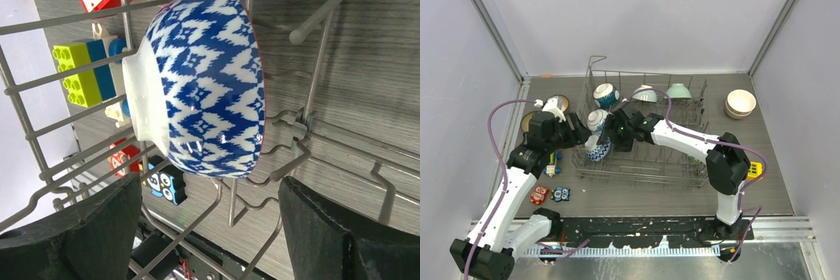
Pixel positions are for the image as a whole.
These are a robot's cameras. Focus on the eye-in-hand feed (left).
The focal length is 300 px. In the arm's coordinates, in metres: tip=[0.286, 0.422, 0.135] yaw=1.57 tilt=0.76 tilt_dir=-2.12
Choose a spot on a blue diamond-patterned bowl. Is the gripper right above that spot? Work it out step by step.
Blue diamond-patterned bowl: at (202, 81)
Where the gripper would land: (225, 170)
Offset right in the picture ≈ -0.007 m
Offset up in the picture ≈ 0.050 m
Picture right, in the arm's axes = (cos(yaw), sin(yaw)) = (cos(1.57), sin(1.57)) = (0.001, 1.000)
Picture up, in the arm's axes = (-sin(yaw), cos(yaw)) = (-1.000, 0.001)
Move = offset right × picture right + offset up × picture up = -0.007 × (0.001, 1.000) + 0.050 × (-1.000, 0.001) = (-0.050, -0.007) m
New position = tip + move = (0.286, 0.422) + (-0.050, -0.007) = (0.236, 0.415) m
Length of the move = √((-0.050)² + (-0.007)²) = 0.050 m
Lined up (within 0.02 m)? 0.050 ≥ 0.02, so no
